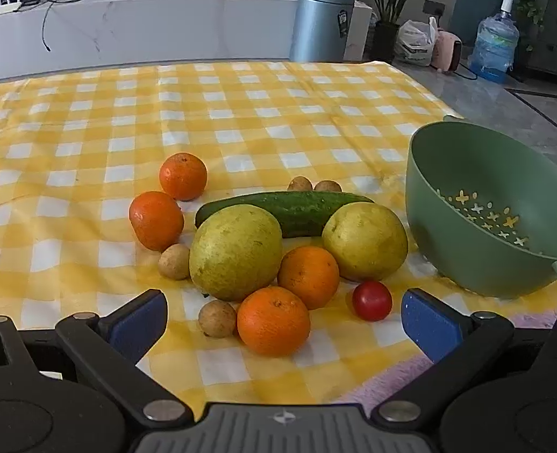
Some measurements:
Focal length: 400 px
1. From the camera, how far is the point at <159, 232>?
Roughly 29.0 cm from the viewpoint.
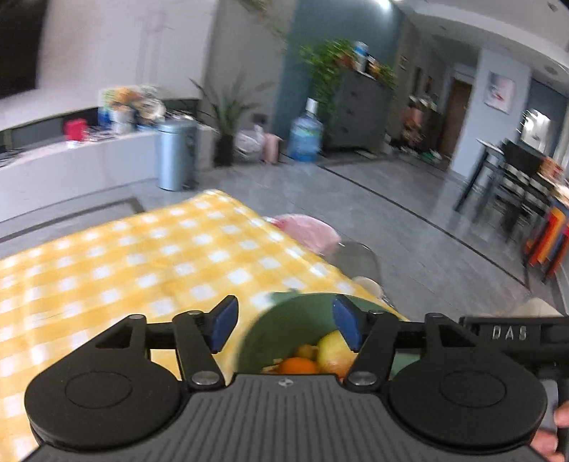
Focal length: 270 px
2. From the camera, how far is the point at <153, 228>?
Roughly 44.7 cm from the viewpoint.
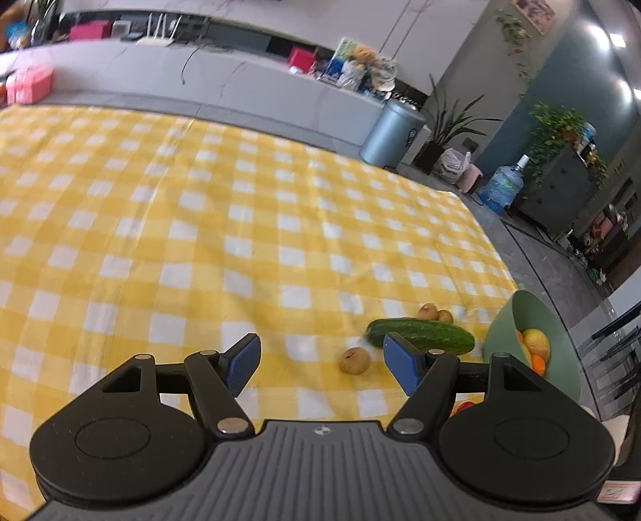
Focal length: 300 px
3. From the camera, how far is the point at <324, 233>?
Roughly 38.6 cm from the viewpoint.
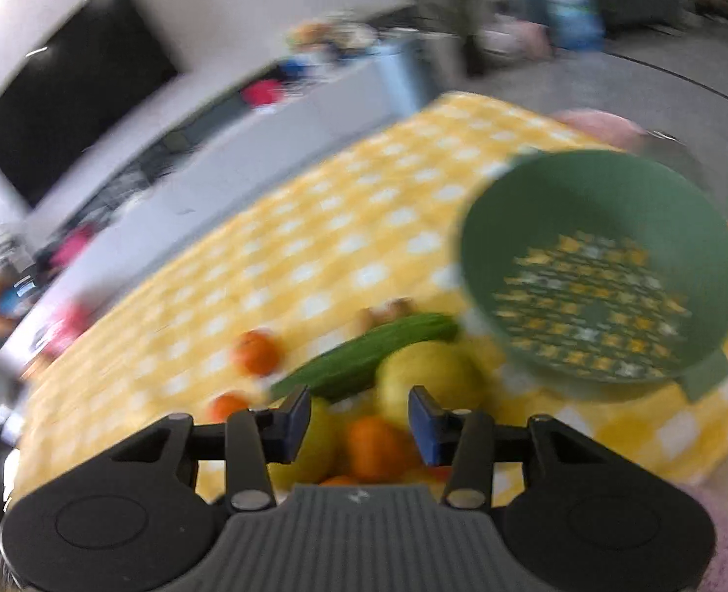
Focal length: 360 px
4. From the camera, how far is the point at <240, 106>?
Roughly 162.3 cm from the viewpoint.
